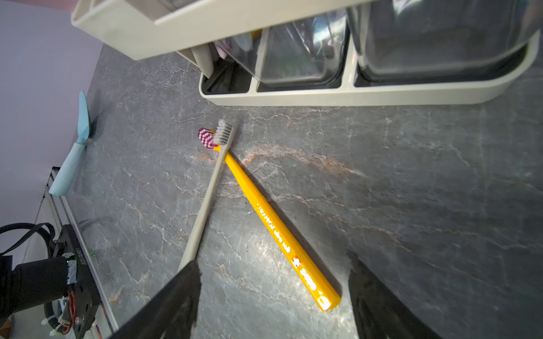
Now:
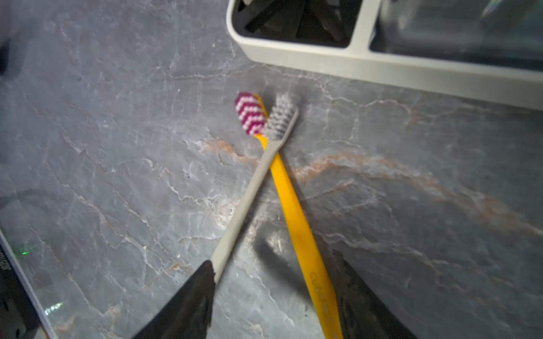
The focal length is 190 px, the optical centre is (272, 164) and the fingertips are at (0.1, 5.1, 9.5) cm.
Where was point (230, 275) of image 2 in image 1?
[208, 235]
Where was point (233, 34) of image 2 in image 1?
[202, 94]
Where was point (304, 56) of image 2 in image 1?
[234, 99]
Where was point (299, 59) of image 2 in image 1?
[233, 101]
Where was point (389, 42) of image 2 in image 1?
[266, 86]
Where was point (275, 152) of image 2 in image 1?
[226, 152]
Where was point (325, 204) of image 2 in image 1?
[253, 179]
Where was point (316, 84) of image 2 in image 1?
[246, 112]
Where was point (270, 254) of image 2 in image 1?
[228, 216]
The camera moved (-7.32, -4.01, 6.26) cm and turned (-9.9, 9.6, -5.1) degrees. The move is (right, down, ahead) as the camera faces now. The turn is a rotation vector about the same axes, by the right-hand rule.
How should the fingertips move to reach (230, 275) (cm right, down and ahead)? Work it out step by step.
Same point in image 1: (208, 235)
Lens distortion: small
Corrected for the turn = (208, 235) rotated by (9.9, -9.6, 5.1) degrees = (169, 196)
Parallax in y = 196 - 275 = -79 px
Pixels from centre = 196 - 164 = 32 px
Depth = (focal length * move down - pixels from centre * move ahead) / parallax = (190 * (-4.01) - 32 * 6.26) / (-79) = (-761.9 - 200.32) / (-79) = -962.22 / (-79) = 12.2 cm
Right of the camera ≈ -2.7 cm
Down from the camera ≈ 6.7 cm
From the fingertips = (right, down, depth) - fingertips = (-2.7, 6.7, 12.2) - (0.1, 5.1, 9.5) = (-2.8, 1.6, 2.7) cm
Would the fingertips close on that exact spot? no
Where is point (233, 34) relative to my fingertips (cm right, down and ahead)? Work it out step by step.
Same point in image 1: (202, 94)
Lens distortion: small
Corrected for the turn = (202, 94) rotated by (9.9, -9.6, 5.1) degrees = (164, 37)
Parallax in x = 164 - 233 = -69 px
Pixels from centre = 164 - 272 = -108 px
Depth = (focal length * move right - pixels from centre * move ahead) / parallax = (190 * (-7.32) - (-108) * 6.26) / (-69) = (-1390.8 - (-676.08)) / (-69) = -714.72 / (-69) = 10.4 cm
Right of the camera ≈ -2.1 cm
Down from the camera ≈ -6.7 cm
From the fingertips = (right, down, depth) - fingertips = (-2.1, -6.7, 10.4) - (0.1, 5.1, 9.5) = (-2.2, -11.8, 0.9) cm
Would the fingertips close on that exact spot? no
